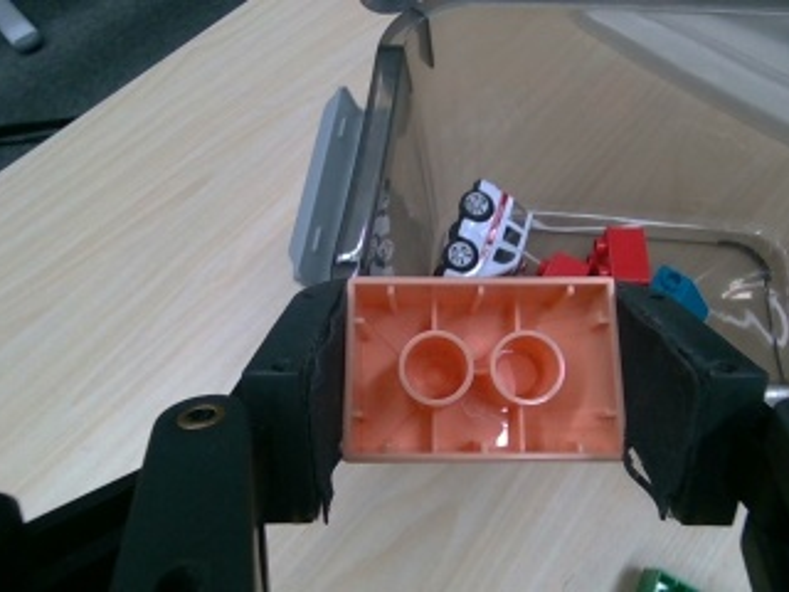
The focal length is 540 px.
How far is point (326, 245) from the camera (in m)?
0.189
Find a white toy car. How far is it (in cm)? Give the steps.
Location: (484, 230)
Endpoints: (453, 225), (525, 241)
Size in pixels = √((525 − 453)² + (241 − 225)²) = 74 px
True size ≈ 3.8 cm
Depth = focal length × true size ÷ size in pixels = 540 × 3.8 ÷ 74 = 27.7 cm
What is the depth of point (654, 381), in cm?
8.2
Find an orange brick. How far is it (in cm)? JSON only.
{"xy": [479, 368], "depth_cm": 9.4}
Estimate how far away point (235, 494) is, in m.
0.056
